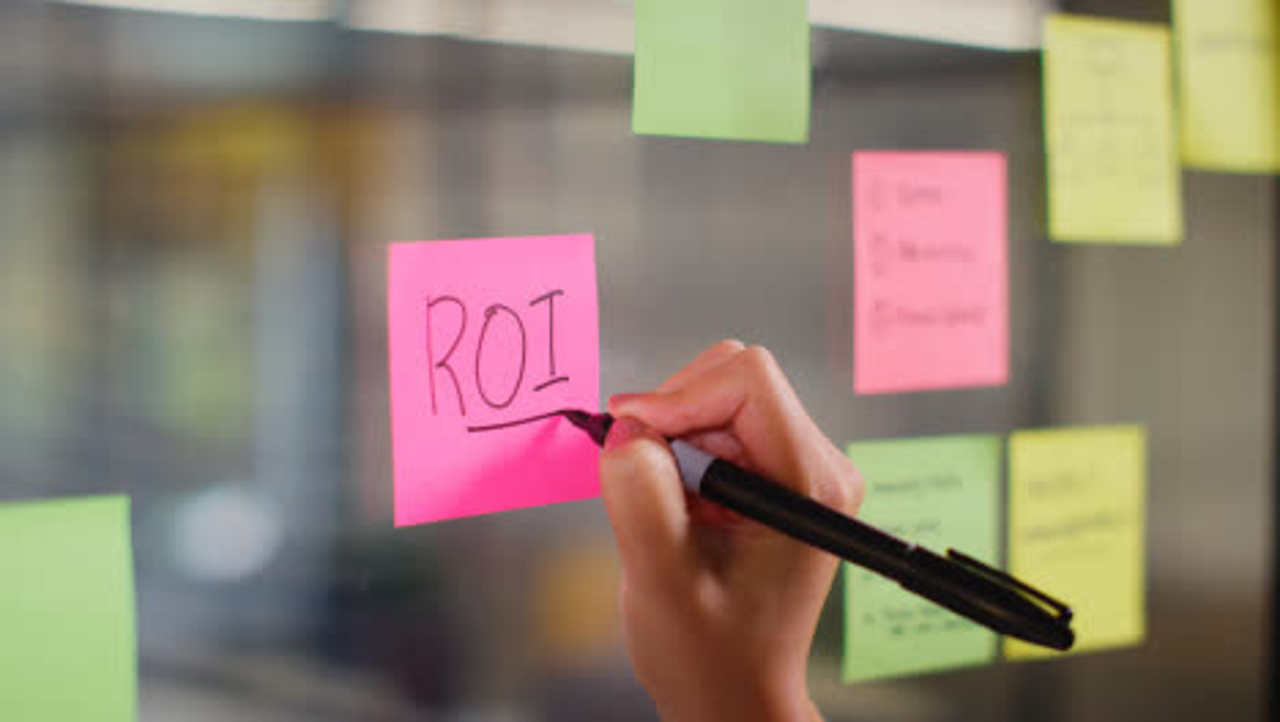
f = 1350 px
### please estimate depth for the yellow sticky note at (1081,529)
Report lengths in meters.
About 0.468 m.

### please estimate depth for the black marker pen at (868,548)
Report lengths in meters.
About 0.346 m.

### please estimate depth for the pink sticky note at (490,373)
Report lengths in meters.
About 0.364 m.

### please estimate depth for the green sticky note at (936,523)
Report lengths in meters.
About 0.441 m.

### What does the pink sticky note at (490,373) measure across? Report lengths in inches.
About 3.0 in.

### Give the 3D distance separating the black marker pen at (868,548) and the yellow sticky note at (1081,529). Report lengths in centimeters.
About 15.5 cm.

